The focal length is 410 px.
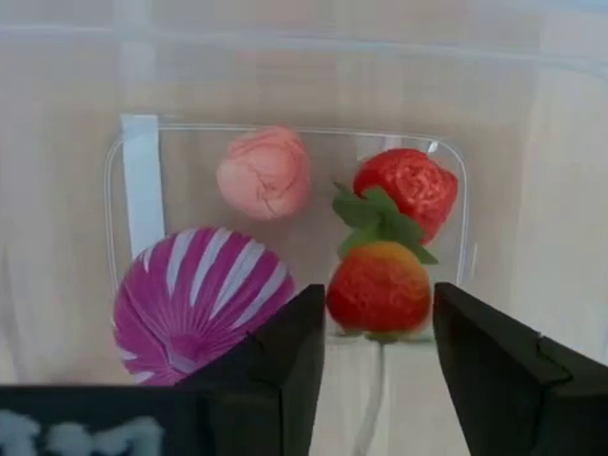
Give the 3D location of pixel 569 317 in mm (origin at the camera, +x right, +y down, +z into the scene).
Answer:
(107, 36, 154)

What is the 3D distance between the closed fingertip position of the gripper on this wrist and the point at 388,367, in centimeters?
6.4

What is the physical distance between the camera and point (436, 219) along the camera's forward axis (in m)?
0.118

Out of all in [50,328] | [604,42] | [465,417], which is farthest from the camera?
[50,328]

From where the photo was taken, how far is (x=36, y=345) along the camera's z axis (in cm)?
15.9

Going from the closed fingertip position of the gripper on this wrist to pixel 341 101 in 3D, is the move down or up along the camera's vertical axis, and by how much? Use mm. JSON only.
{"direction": "up", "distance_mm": 63}

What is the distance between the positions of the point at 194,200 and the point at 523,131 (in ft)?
0.396

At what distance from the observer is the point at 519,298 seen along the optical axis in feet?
0.502

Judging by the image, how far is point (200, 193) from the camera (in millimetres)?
147

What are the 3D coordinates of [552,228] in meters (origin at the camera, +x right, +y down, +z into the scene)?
(0.095, 0.000, 0.148)

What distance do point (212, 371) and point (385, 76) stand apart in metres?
0.114

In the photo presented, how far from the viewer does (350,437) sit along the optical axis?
0.165m

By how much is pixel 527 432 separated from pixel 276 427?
3.7 cm

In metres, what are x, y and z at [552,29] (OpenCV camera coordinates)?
(0.087, -0.069, 0.134)

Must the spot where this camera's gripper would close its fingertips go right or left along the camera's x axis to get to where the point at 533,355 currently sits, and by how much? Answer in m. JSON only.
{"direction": "right", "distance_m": 0.017}

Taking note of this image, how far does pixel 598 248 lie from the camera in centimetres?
14.9

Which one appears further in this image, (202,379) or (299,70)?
(299,70)

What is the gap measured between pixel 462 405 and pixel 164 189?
0.116 meters

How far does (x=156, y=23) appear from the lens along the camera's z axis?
0.137 metres

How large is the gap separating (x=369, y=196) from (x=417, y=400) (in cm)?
9.4

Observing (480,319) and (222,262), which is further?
(222,262)

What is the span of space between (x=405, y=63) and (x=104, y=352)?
15.2 centimetres

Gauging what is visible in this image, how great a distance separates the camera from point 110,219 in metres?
0.149

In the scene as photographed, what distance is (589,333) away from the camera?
155 mm

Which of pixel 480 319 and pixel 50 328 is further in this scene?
pixel 50 328

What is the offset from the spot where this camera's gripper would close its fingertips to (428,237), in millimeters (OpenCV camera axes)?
(18, -16, 13)

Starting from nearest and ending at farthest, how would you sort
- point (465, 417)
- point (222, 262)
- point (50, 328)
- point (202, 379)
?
point (202, 379) < point (465, 417) < point (222, 262) < point (50, 328)
